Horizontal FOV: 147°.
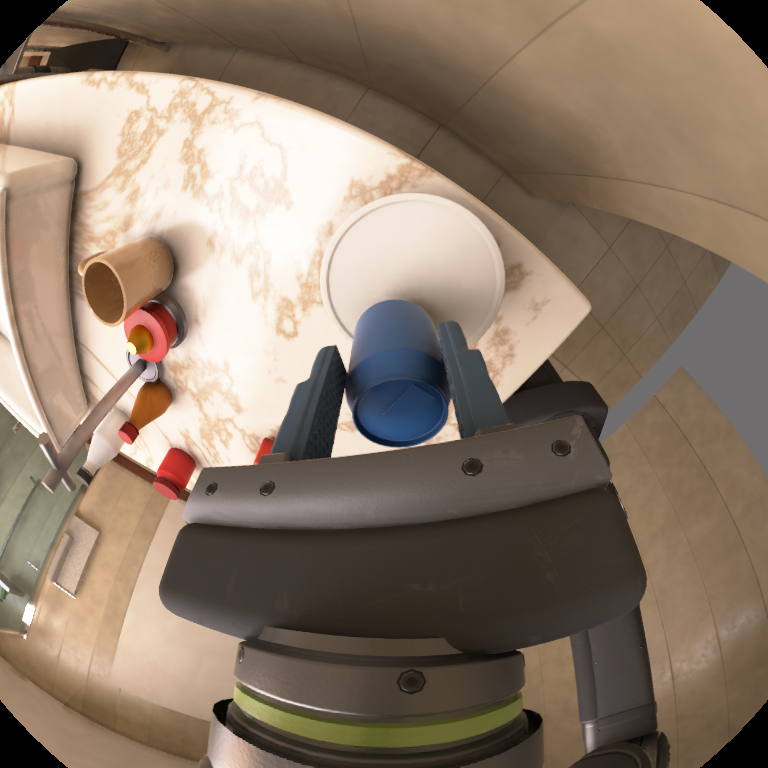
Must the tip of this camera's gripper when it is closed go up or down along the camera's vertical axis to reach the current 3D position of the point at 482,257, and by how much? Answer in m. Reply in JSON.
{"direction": "up", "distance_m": 0.074}

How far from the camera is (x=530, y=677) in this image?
46.73 inches

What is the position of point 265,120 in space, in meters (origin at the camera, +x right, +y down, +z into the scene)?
(-0.107, -0.238, 0.182)

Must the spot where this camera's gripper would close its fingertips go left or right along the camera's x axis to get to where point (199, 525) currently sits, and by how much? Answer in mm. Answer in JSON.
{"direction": "left", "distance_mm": 53}

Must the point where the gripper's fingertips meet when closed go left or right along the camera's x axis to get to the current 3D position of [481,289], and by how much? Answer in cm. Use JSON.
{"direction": "right", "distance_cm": 7.0}

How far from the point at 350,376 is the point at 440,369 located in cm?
4.4

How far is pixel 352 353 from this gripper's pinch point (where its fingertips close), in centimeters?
2.3

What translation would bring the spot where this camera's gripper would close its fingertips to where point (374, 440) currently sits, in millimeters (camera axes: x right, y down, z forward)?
(-8, 47, 0)

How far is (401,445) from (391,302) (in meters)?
0.09

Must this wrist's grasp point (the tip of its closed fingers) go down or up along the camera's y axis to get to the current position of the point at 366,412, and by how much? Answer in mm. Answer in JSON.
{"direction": "down", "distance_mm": 31}

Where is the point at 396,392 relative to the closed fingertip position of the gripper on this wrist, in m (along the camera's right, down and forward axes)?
(0.002, 0.022, -0.017)

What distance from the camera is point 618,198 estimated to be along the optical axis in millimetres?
421

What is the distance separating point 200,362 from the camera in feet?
1.15

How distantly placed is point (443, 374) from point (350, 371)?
4.6 cm

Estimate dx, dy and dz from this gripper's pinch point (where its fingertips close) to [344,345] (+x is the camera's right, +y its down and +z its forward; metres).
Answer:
(-0.047, -0.025, 0.177)

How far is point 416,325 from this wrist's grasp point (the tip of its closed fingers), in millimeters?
22

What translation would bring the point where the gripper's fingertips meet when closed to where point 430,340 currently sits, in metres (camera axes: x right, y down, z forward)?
(0.021, -0.005, 0.001)

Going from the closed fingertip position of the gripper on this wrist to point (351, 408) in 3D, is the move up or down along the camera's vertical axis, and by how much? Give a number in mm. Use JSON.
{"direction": "down", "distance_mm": 30}

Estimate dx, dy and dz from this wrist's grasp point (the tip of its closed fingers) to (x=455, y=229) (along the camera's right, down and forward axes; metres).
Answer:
(0.046, -0.089, 0.031)

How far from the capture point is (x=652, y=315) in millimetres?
1160
